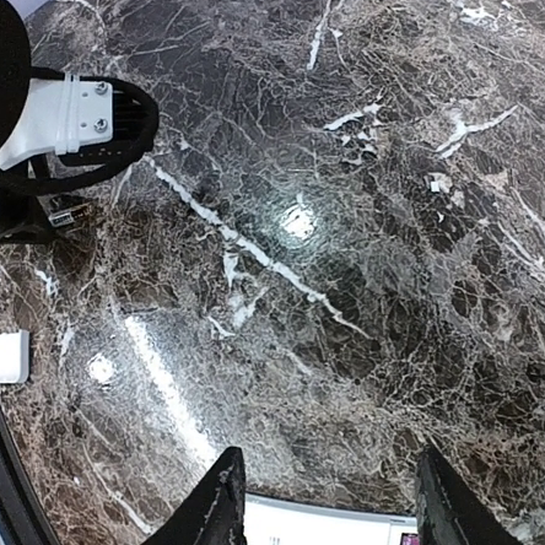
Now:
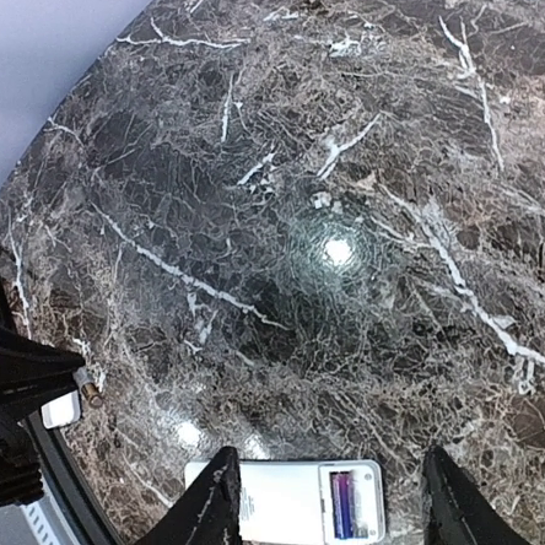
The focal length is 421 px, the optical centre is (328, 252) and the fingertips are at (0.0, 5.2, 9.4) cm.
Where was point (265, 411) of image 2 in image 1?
[316, 439]
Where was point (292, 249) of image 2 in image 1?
[392, 234]
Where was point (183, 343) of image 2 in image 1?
[206, 319]
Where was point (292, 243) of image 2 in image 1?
[393, 226]
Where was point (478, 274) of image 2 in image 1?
out of view
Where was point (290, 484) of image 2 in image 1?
[342, 536]
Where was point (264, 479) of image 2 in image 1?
[303, 523]
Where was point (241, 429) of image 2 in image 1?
[275, 455]
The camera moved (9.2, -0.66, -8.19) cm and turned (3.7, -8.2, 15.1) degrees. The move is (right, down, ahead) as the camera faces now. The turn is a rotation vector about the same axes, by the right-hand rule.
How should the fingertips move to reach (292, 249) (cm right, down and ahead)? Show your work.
Same point in image 1: (392, 234)
Lens distortion: small
Without the rotation = (392, 234) rotated by (-3.7, 8.2, -15.1) degrees = (451, 236)
Disparity in x = 451 - 292 = 159 px
Pixels from centre = 451 - 328 = 123 px
Depth = (focal length × move right - pixels from centre × move ahead) / disparity = (421 × 9.2 - 123 × (-8.19)) / 159 = (3873.2 - (-1007.37)) / 159 = 4880.57 / 159 = 30.7 cm
Right of the camera = (x - centre x) × depth / focal length = (292 - 328) × 30.7 / 421 = -2.6 cm
Down from the camera = (y - centre y) × depth / focal length = (249 - 252) × 30.7 / 421 = -0.2 cm
Offset = (right, down, depth) - fingertips = (-2.6, -0.2, 30.7) - (0.0, 5.2, 9.4) = (-2.6, -5.4, 21.3) cm
Between the fingers? no
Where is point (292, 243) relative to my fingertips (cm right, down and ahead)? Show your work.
Same point in image 1: (393, 226)
Lens distortion: small
Without the rotation = (393, 226) rotated by (-3.7, 8.2, -15.1) degrees = (450, 228)
Disparity in x = 450 - 292 = 158 px
Pixels from centre = 450 - 328 = 122 px
Depth = (focal length × move right - pixels from centre × move ahead) / disparity = (421 × 9.2 - 122 × (-8.19)) / 158 = (3873.2 - (-999.18)) / 158 = 4872.38 / 158 = 30.8 cm
Right of the camera = (x - centre x) × depth / focal length = (292 - 328) × 30.8 / 421 = -2.6 cm
Down from the camera = (y - centre y) × depth / focal length = (243 - 252) × 30.8 / 421 = -0.7 cm
Offset = (right, down, depth) - fingertips = (-2.6, -0.7, 30.8) - (0.0, 5.2, 9.4) = (-2.6, -5.9, 21.4) cm
Between the fingers? no
